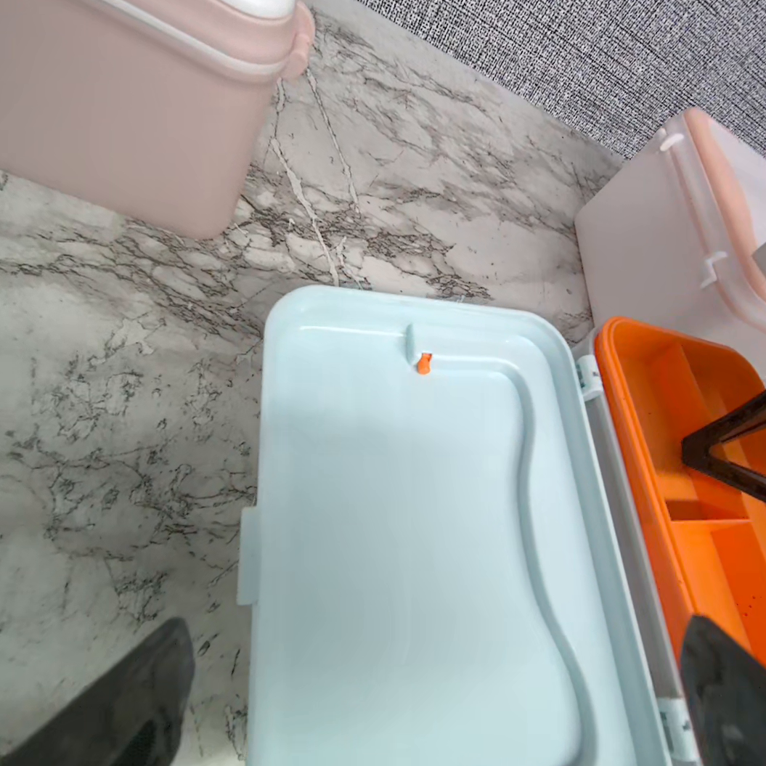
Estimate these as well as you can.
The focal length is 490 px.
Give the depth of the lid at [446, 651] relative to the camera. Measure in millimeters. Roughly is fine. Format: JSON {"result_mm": 183}
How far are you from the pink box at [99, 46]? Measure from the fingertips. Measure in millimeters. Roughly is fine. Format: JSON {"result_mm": 252}
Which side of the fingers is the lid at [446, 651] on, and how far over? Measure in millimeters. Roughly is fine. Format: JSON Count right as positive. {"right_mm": 8}
